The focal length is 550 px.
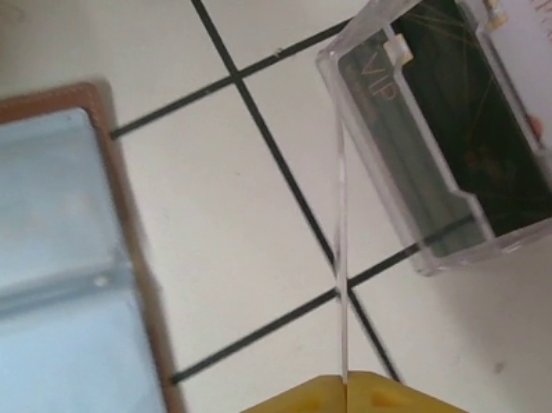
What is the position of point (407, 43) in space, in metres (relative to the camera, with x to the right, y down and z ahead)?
(0.049, -0.061, 0.199)

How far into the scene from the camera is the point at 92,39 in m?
0.234

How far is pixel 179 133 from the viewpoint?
0.759 ft

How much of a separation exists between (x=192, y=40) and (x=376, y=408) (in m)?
0.193

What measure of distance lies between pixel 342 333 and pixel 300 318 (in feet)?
0.060

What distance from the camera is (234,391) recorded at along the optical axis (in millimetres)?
223

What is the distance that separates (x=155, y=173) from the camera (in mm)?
230

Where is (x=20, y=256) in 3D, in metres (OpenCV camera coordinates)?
(-0.096, 0.019, 0.216)

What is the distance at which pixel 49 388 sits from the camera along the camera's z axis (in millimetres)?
212

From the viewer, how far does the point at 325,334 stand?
0.740ft

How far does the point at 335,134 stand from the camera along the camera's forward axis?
0.762ft

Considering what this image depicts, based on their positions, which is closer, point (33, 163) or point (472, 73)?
point (472, 73)

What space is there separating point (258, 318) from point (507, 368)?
0.109 m

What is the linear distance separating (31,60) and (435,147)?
0.166 meters

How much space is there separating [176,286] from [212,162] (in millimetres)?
53

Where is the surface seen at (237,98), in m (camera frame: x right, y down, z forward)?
(-0.016, -0.045, 0.233)

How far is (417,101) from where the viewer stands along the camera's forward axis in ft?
0.655

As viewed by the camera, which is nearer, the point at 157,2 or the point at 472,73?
the point at 472,73

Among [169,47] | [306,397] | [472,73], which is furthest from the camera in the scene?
[169,47]

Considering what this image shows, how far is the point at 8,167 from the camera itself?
22.0cm

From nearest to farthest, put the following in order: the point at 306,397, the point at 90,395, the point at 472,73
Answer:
the point at 306,397 < the point at 472,73 < the point at 90,395

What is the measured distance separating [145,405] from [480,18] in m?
0.192

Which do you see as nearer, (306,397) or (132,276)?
(306,397)
